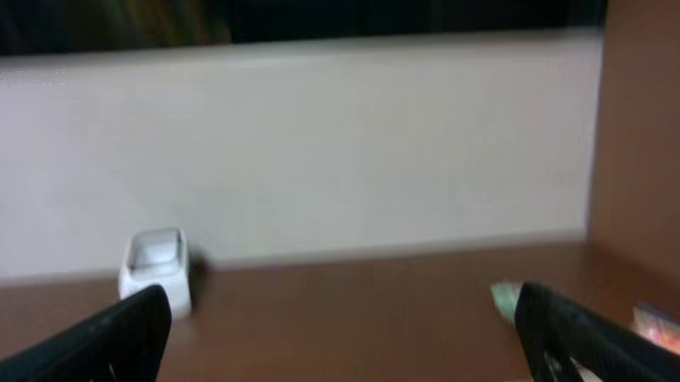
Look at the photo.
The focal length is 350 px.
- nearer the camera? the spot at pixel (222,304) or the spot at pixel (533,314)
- the spot at pixel (533,314)
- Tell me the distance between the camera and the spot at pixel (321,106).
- 58.0 centimetres
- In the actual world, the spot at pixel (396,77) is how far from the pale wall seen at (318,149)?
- 17.8 centimetres
